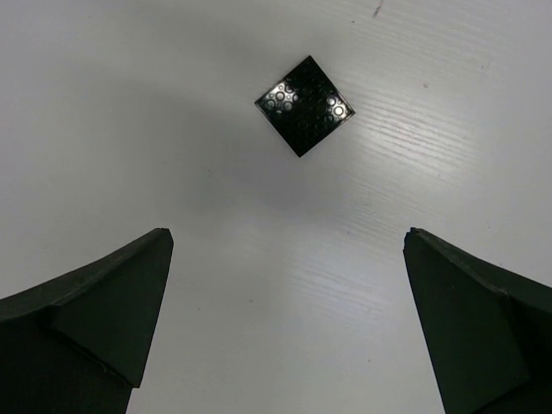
the black studded lego plate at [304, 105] fingertip range: 13.1 cm.
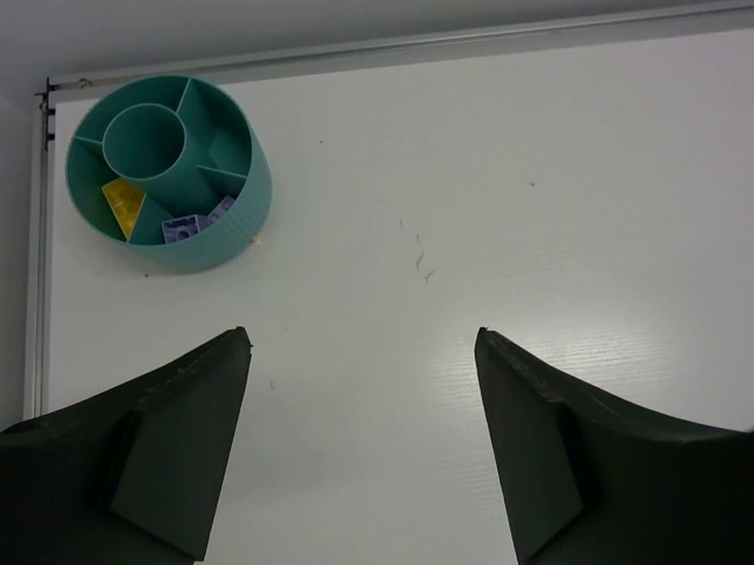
the teal bowl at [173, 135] fingertip range: 31.8 cm.
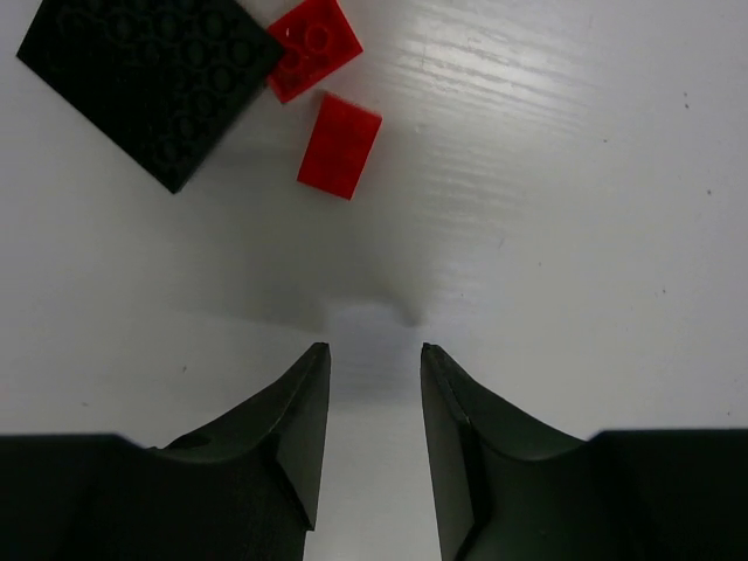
the black square studded plate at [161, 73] fingertip range: 9.7 cm.
